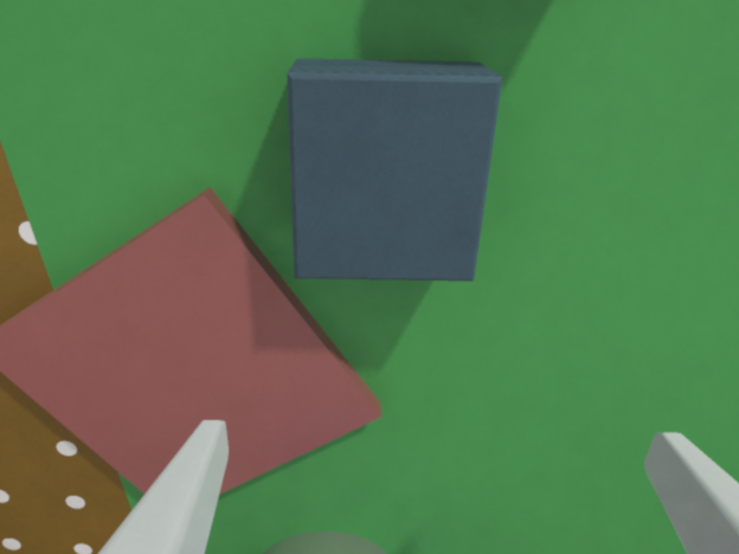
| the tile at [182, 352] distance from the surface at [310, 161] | 9 cm. |
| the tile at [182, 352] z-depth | 18 cm. |
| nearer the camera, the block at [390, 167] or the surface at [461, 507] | The block at [390, 167]. |
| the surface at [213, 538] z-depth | 23 cm. |
